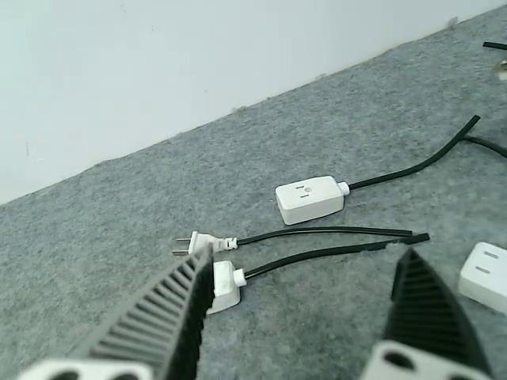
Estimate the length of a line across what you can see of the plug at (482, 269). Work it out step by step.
Actual span ~ 3.5 cm
Edge pixels: (482, 242), (482, 303)
Span in the image = 303 - 242 = 61 px
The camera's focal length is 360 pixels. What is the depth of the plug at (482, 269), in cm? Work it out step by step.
Depth = focal length * actual span / span in the image = 360 * 3.5 / 61 = 20.7 cm
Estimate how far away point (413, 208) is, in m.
0.268
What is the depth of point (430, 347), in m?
0.079
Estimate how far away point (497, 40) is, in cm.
41.6
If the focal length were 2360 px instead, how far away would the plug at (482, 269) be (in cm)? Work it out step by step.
Depth = focal length * actual span / span in the image = 2360 * 3.5 / 61 = 135.4 cm
